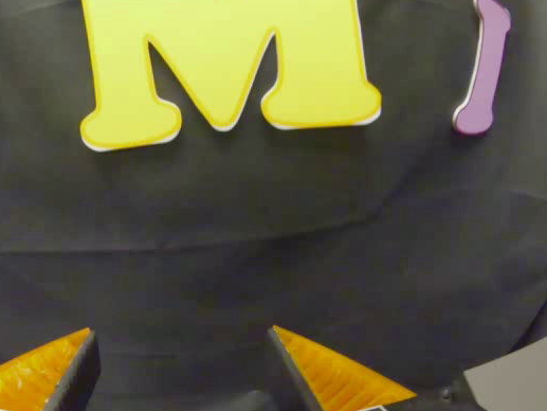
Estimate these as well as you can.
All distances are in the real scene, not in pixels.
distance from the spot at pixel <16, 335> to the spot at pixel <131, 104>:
54.8 cm
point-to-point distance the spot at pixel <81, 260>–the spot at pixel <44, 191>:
12.9 cm
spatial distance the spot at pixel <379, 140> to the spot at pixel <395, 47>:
14.8 cm
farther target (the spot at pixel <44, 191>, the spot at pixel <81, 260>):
The spot at pixel <81, 260>
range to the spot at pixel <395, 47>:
38.1 cm
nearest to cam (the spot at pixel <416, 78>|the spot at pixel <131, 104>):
The spot at pixel <131, 104>
